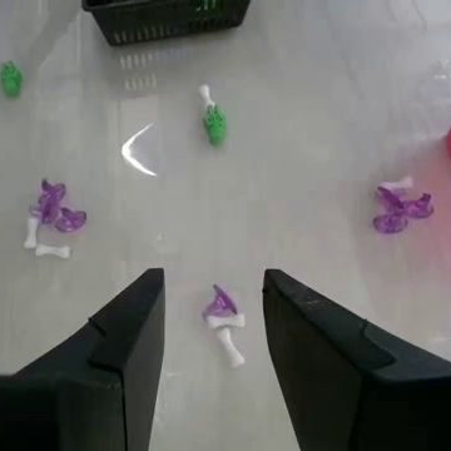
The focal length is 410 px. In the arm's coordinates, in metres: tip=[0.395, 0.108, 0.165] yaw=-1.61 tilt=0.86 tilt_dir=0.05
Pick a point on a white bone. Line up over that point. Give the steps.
White bone: pixel (224, 333)
Where the gripper would land: (228, 378)
Offset right in the picture ≈ -0.001 m
Offset up in the picture ≈ 0.026 m
Picture right, in the arm's axes = (cos(yaw), sin(yaw)) = (cos(-1.61), sin(-1.61)) = (-0.039, -0.999)
Picture up, in the arm's axes = (-sin(yaw), cos(yaw)) = (0.999, -0.039)
Move = offset right · picture right + offset up · picture up = -0.001 · (-0.039, -0.999) + 0.026 · (0.999, -0.039) = (0.026, 0.000) m
Goal = tip + move = (0.395, 0.108) + (0.026, 0.000) = (0.421, 0.108) m
Length of the move = √(0.026² + 0.000²) = 0.026 m
Already lined up (within 0.02 m)? 0.026 ≥ 0.02, so no
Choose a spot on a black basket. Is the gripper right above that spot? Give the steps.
Black basket: pixel (134, 20)
Where the gripper would land: (228, 378)
Offset right in the picture ≈ -0.070 m
Offset up in the picture ≈ 0.293 m
Picture right, in the arm's axes = (cos(yaw), sin(yaw)) = (cos(-1.61), sin(-1.61)) = (-0.039, -0.999)
Picture up, in the arm's axes = (-sin(yaw), cos(yaw)) = (0.999, -0.039)
Move = offset right · picture right + offset up · picture up = -0.070 · (-0.039, -0.999) + 0.293 · (0.999, -0.039) = (0.295, 0.059) m
Goal = tip + move = (0.395, 0.108) + (0.295, 0.059) = (0.690, 0.167) m
Length of the move = √(0.295² + 0.059²) = 0.301 m
Lined up (within 0.02 m)? 0.301 ≥ 0.02, so no
